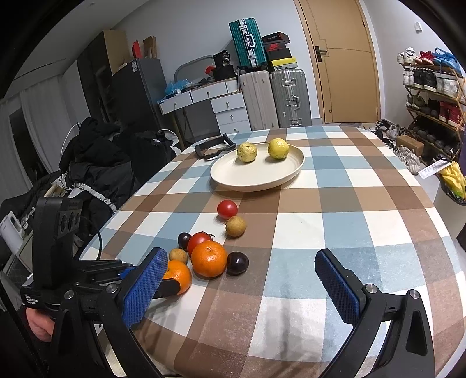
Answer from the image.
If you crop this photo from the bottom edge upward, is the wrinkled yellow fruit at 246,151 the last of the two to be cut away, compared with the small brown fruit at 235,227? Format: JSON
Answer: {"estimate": "yes"}
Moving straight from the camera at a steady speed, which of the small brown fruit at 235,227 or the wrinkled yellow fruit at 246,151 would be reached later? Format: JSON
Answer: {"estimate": "the wrinkled yellow fruit"}
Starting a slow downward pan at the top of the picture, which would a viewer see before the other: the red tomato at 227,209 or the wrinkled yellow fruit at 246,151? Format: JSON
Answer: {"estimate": "the wrinkled yellow fruit"}
